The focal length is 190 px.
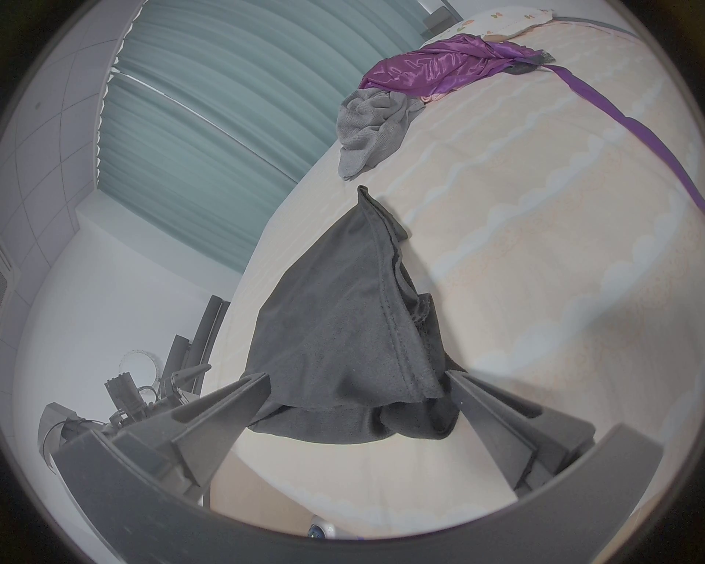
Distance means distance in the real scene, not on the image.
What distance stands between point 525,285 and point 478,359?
4.8 centimetres

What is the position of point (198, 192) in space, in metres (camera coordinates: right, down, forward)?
(-1.587, -0.926, 1.517)

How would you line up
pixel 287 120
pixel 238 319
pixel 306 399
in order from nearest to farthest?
pixel 306 399
pixel 238 319
pixel 287 120

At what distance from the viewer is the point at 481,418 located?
0.180 feet

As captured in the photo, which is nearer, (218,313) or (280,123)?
(280,123)

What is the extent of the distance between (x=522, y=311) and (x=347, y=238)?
175 millimetres

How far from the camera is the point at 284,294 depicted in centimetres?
26.5

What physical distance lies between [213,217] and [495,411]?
97.66 inches

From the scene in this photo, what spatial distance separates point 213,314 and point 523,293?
2693mm

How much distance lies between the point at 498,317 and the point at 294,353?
173 mm

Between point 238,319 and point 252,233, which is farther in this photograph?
point 252,233

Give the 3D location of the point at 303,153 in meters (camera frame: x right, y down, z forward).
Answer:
(-0.403, -1.065, 1.356)

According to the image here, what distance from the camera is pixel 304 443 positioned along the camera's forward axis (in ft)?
0.46

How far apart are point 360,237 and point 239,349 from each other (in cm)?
44.3

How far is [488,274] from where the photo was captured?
0.10 meters

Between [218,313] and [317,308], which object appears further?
[218,313]

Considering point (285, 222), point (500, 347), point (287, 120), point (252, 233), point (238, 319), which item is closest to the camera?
point (500, 347)

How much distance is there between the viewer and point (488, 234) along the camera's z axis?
10.9cm

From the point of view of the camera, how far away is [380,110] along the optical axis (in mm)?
265

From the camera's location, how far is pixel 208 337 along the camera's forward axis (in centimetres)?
184.8

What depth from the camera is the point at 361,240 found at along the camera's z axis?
7.29 inches

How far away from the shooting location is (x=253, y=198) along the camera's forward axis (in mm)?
1655

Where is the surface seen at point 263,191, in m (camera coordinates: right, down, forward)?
(-0.844, -0.863, 1.607)
